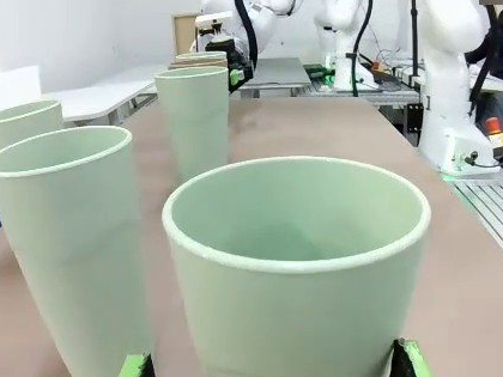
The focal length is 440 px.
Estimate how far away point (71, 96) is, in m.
1.567
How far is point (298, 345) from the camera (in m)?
0.117
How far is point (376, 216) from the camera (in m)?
0.163
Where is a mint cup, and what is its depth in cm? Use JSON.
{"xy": [297, 250], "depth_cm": 19.0}
